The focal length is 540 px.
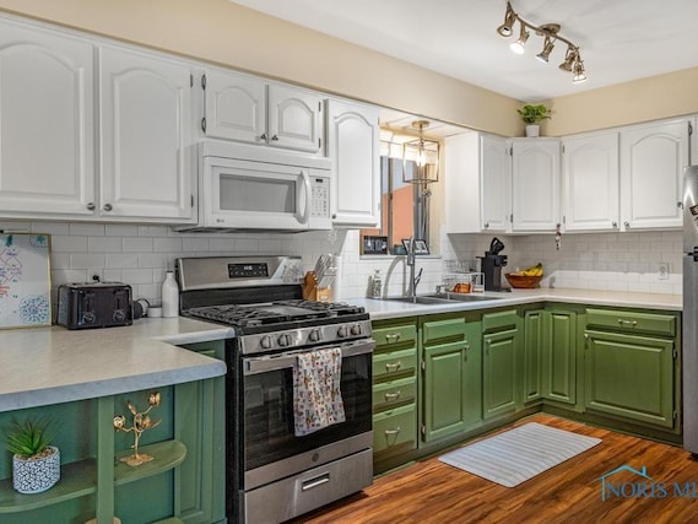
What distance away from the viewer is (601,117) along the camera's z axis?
14.3 feet

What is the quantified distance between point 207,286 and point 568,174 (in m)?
3.12

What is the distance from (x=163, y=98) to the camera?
2.56 m

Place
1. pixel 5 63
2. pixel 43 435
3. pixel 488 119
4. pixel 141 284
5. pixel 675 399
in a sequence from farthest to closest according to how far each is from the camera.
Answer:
1. pixel 488 119
2. pixel 675 399
3. pixel 141 284
4. pixel 5 63
5. pixel 43 435

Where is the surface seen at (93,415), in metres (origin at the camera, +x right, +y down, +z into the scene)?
(-0.90, 0.54, 1.90)

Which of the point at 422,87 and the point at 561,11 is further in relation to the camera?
the point at 422,87

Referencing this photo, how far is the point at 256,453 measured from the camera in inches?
94.7

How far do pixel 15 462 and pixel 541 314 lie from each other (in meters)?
3.53

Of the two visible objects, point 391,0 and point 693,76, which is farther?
point 693,76

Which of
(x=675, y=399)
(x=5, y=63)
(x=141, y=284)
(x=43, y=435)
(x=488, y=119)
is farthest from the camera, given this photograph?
(x=488, y=119)

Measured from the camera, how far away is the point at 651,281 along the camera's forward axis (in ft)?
14.2

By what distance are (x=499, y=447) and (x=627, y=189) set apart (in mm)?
2165

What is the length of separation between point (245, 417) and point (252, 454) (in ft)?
0.56

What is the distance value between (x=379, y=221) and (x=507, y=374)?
1475 millimetres

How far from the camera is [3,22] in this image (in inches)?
84.7

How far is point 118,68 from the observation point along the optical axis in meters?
2.43

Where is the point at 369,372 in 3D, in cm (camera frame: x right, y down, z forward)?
(11, 59, 288)

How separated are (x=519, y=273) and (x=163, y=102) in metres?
3.36

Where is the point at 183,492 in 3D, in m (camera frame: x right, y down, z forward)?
(-0.67, 0.94, 2.19)

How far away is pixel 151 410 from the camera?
211cm

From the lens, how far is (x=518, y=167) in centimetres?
458

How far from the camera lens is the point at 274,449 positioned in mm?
2466

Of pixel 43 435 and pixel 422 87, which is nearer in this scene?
pixel 43 435
